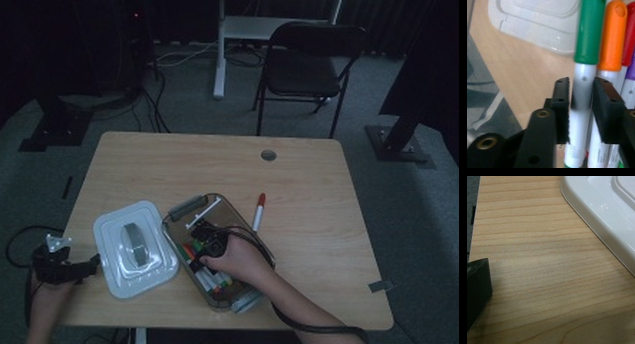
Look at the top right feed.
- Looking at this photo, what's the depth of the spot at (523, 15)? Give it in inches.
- Around 7.7in.
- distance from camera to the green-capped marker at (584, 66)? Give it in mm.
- Approximately 93mm.
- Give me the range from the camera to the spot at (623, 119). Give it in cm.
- Close to 6.9cm.
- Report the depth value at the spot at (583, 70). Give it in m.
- Around 0.093m.
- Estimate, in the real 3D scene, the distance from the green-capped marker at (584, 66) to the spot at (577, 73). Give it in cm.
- The distance is about 0.6cm.
